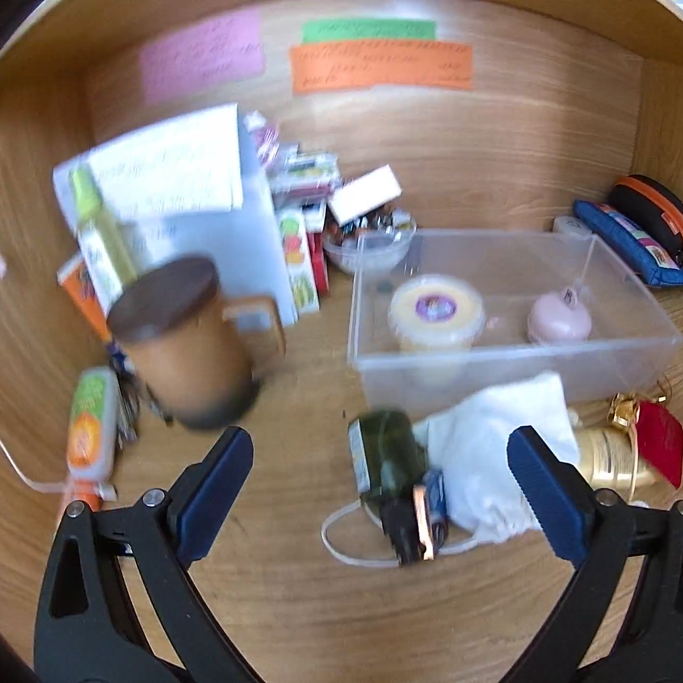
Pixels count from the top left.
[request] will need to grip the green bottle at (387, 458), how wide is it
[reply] 42mm.
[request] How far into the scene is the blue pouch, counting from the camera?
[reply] 321mm.
